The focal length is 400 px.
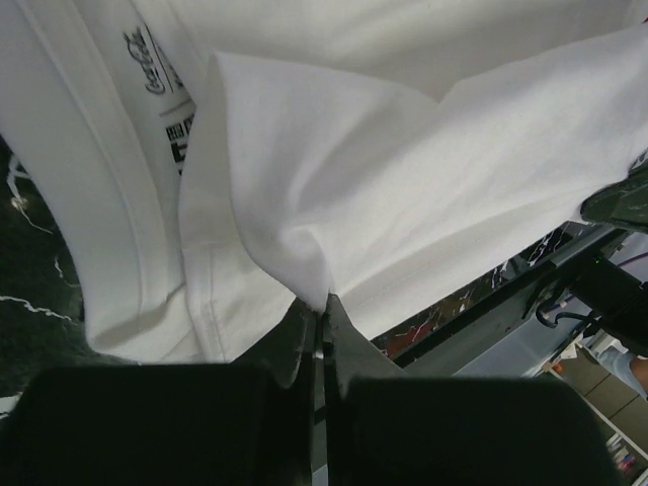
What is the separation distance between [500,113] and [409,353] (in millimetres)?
293

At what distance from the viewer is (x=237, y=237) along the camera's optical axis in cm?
15.5

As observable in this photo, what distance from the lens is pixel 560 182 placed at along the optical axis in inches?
7.11

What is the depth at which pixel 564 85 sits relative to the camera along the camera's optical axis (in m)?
0.158

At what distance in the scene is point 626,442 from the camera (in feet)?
10.702

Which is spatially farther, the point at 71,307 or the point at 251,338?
the point at 251,338

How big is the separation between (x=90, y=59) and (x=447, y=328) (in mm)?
393

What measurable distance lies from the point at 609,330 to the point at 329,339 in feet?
1.723

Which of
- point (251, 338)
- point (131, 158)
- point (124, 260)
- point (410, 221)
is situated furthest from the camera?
point (251, 338)

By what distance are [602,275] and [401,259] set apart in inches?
17.70

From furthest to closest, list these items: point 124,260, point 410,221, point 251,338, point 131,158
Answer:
point 251,338, point 410,221, point 124,260, point 131,158

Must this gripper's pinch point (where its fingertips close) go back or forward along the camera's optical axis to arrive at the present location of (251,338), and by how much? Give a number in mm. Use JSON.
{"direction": "forward", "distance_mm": 44}

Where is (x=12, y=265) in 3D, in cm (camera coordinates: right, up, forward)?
(-9.7, -0.6, 12.1)

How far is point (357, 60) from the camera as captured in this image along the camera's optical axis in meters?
0.136

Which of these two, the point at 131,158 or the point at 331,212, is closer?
the point at 131,158

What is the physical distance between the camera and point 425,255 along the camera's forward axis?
18.9 cm

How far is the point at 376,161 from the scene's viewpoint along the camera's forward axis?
0.143m

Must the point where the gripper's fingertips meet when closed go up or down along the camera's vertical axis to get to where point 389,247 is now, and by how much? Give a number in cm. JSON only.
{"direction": "up", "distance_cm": 1.9}

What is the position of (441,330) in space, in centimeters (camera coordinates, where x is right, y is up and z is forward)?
(12.3, -8.9, 41.6)

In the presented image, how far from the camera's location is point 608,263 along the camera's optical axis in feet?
1.654

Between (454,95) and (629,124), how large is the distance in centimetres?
9.8

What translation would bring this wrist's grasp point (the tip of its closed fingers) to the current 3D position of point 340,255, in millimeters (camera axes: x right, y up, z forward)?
(8, 16, 1)

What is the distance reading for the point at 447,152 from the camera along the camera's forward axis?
0.149 m

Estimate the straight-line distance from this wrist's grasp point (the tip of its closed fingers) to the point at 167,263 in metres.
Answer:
0.060

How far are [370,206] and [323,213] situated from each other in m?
0.019

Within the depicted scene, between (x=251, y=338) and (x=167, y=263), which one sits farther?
(x=251, y=338)

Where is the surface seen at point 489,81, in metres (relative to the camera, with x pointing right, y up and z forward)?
(0.063, 0.063, 0.150)
